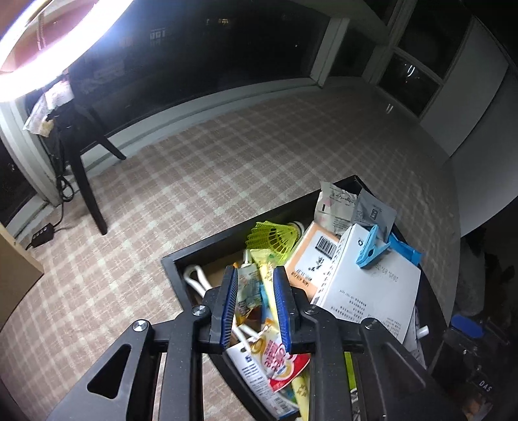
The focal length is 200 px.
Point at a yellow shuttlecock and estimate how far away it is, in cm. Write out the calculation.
Location: (275, 239)
Opposite edges: (254, 226), (294, 247)
Apparent span = √((294 − 254)² + (247 − 226)²) = 45 px
Real span ≈ 5.0 cm
Distance from the camera = focal length × real span / apparent span = 200 × 5.0 / 45 = 22.2 cm
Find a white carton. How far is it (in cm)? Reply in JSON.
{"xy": [369, 291], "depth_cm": 16.2}
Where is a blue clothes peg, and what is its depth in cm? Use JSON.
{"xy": [372, 247], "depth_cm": 17.2}
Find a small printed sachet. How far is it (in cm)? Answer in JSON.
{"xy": [248, 288], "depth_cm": 18.7}
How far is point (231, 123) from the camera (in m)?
0.380
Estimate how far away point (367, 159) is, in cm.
41.5
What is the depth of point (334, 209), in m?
0.259
